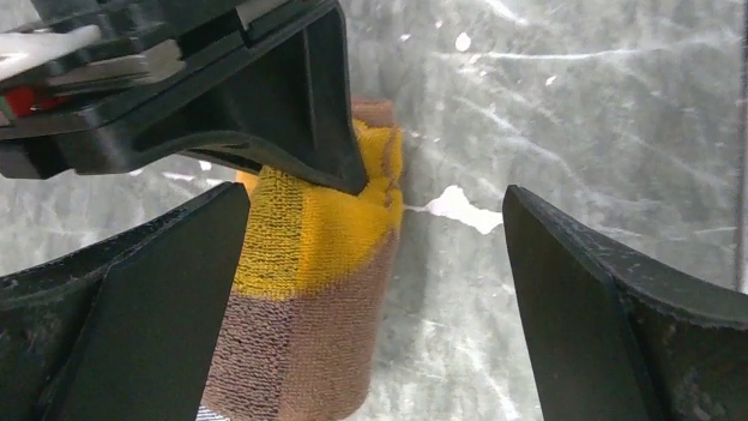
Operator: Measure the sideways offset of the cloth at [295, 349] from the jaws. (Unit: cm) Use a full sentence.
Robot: The left/right gap between the gripper fingers and the cloth at [295, 349] measures 2.7 centimeters left.
